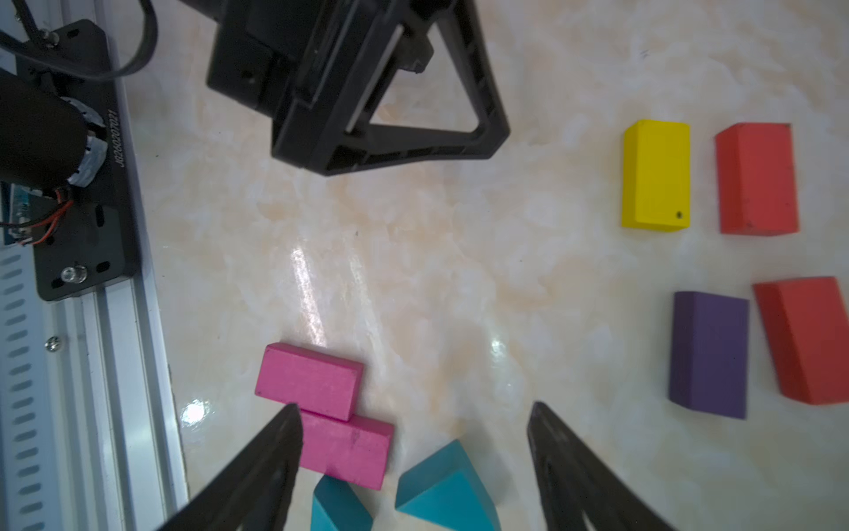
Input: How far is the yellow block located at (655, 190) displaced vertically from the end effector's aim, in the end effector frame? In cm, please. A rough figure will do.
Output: up 4
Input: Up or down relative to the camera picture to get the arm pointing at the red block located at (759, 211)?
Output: up
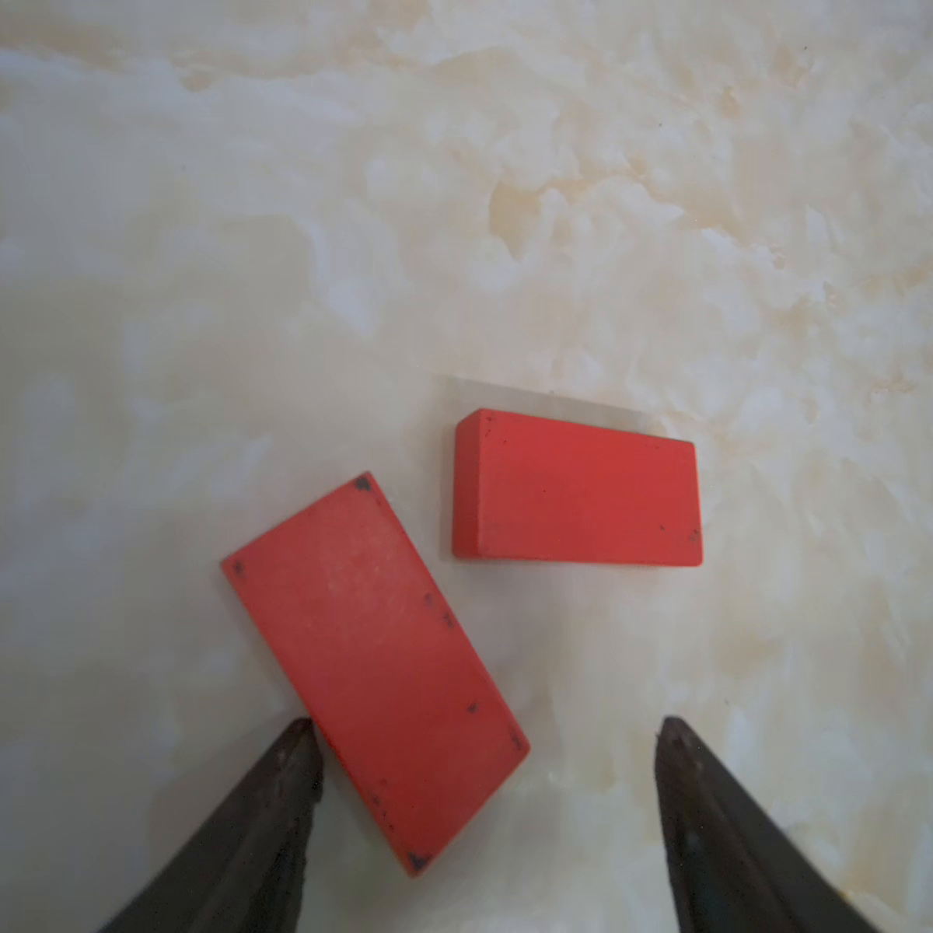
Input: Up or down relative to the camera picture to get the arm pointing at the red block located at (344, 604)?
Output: up
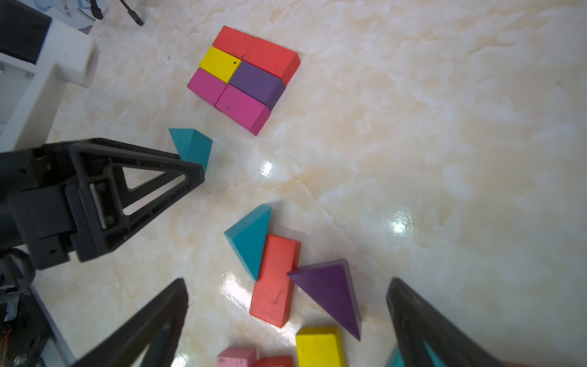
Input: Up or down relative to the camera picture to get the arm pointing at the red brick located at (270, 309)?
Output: down
